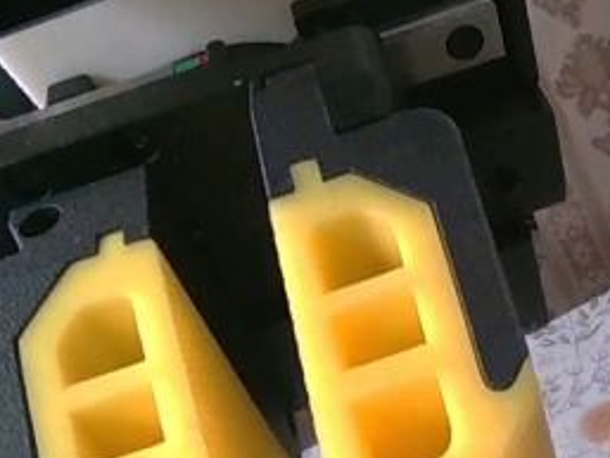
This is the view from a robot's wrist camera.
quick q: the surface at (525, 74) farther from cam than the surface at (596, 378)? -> No
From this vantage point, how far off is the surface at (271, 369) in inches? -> 6.5 inches
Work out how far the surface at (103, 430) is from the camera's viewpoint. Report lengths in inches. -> 4.6 inches
